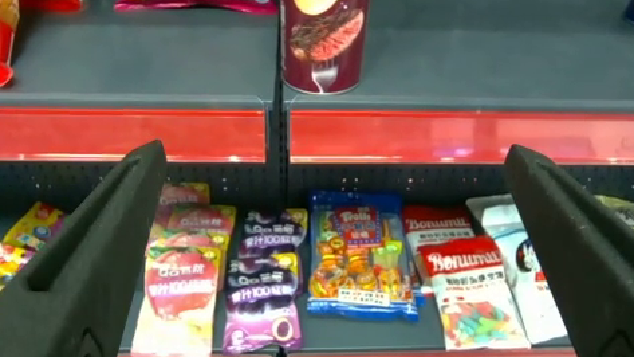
The estimated depth of the spot at x=385, y=93 from the camera is 13.0 inches.
Checking the spot at x=363, y=69 against the spot at x=185, y=203, the one with less depth is the spot at x=363, y=69.
Of the spot at x=16, y=126 and the spot at x=365, y=255, the one sitting further away is the spot at x=365, y=255.
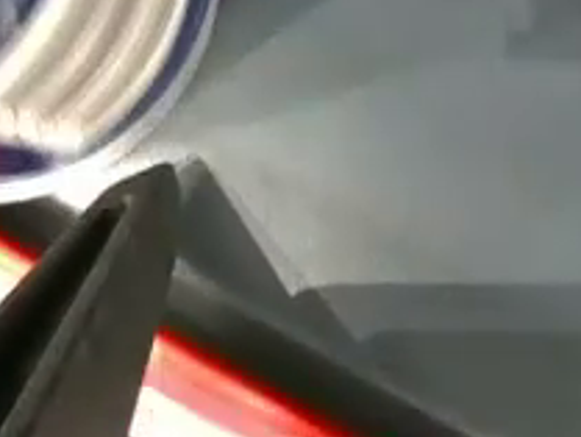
The estimated depth of the spot at x=398, y=20 from the camera is 5.2 inches.
Checking the spot at x=43, y=40 against the spot at x=485, y=59, the one with less depth is the spot at x=43, y=40.
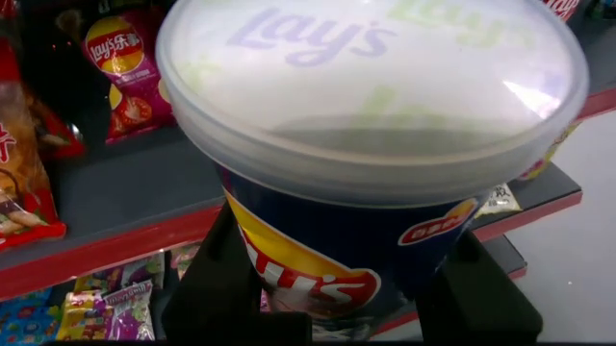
The estimated depth of the spot at x=596, y=292 from the camera is 48.3 inches.
Checking the spot at x=107, y=241 against the spot at x=141, y=282, the one with less depth is the spot at x=107, y=241.
